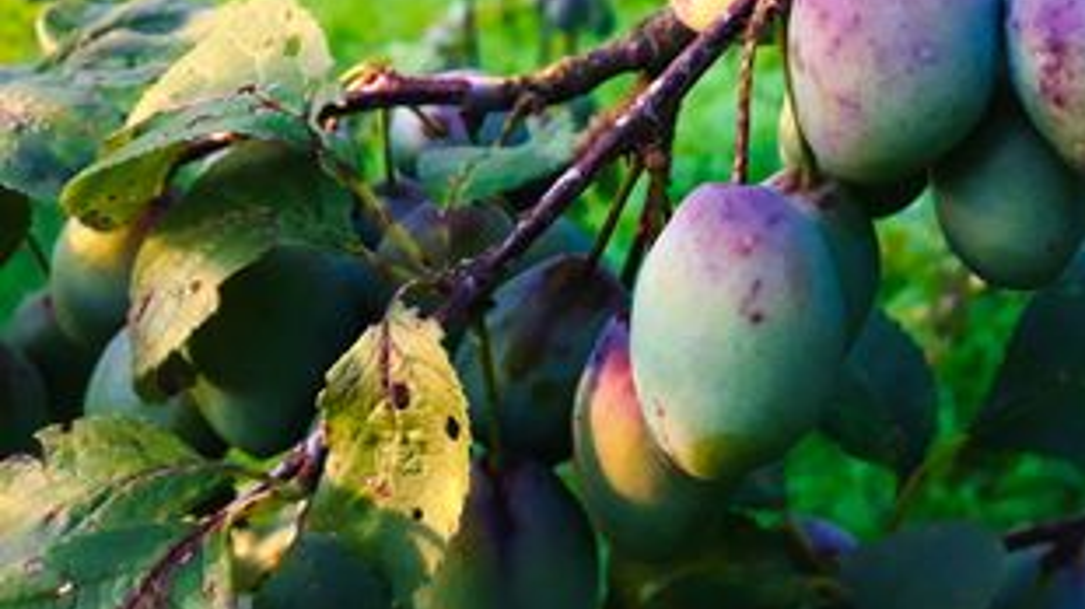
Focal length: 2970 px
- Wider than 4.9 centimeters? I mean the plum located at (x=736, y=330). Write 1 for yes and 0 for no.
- 0
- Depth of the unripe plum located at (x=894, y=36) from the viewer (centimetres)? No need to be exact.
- 38 centimeters from the camera.
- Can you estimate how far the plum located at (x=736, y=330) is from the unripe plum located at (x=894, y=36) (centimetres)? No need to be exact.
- 4 centimeters
